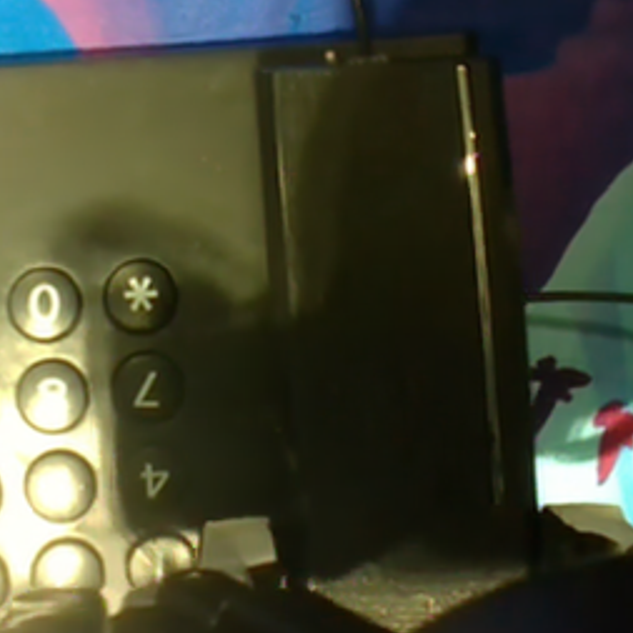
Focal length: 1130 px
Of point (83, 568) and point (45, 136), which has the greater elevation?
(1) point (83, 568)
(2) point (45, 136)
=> 1
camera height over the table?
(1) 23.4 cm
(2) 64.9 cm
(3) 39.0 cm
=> 1
